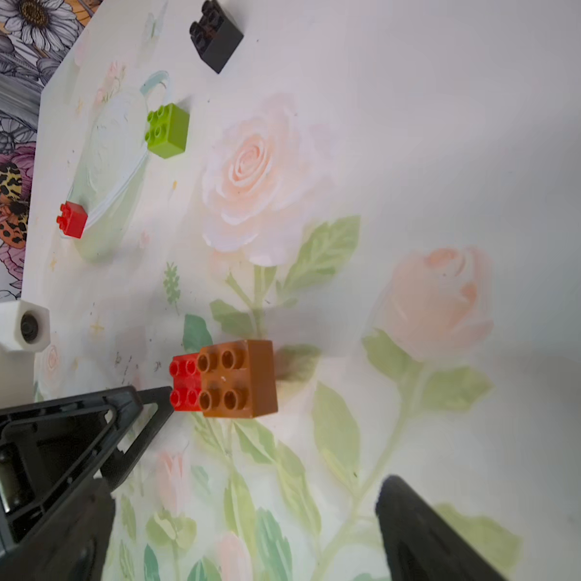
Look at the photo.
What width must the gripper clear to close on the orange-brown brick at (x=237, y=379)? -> The orange-brown brick at (x=237, y=379): about 0.044 m.
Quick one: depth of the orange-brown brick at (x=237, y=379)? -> Close to 0.179 m.
